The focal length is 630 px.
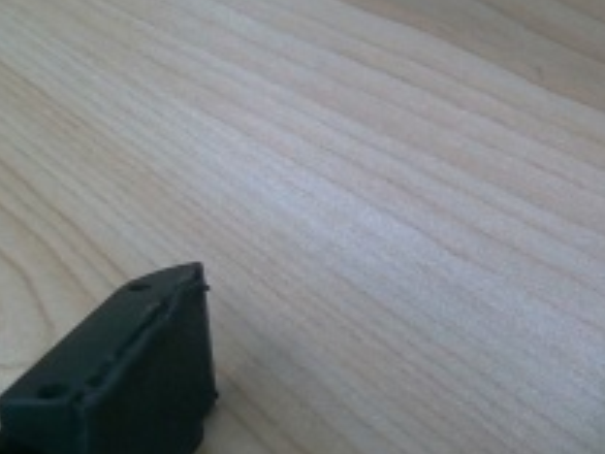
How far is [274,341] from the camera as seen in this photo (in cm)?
10.7

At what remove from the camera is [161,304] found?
0.258 feet

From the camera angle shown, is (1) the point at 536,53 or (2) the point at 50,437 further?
(1) the point at 536,53

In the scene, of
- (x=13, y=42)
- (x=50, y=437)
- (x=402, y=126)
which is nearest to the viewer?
(x=50, y=437)

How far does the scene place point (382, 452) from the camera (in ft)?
0.312

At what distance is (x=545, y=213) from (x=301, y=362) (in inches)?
2.06

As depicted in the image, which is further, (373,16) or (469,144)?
(373,16)

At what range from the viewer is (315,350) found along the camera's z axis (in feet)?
0.346

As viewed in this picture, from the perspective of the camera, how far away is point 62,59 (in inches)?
5.85

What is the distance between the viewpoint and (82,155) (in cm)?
13.3

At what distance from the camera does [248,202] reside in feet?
0.403

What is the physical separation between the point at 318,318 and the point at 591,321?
0.153ft

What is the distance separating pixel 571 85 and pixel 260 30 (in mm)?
70

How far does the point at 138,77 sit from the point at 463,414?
0.321 ft

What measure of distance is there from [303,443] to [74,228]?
0.196ft

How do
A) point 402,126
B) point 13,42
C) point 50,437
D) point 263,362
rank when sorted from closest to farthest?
point 50,437
point 263,362
point 402,126
point 13,42

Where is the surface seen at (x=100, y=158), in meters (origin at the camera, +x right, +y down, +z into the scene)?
(-0.039, -0.013, 0.133)

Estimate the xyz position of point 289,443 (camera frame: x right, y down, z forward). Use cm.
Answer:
(-0.2, 3.4, 9.8)

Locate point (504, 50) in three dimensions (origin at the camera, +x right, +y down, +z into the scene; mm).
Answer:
(44, -39, 135)

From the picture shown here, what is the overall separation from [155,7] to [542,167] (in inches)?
3.77

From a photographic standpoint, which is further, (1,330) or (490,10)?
(490,10)

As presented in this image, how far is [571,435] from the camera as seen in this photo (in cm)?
9.2

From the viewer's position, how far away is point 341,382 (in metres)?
0.102
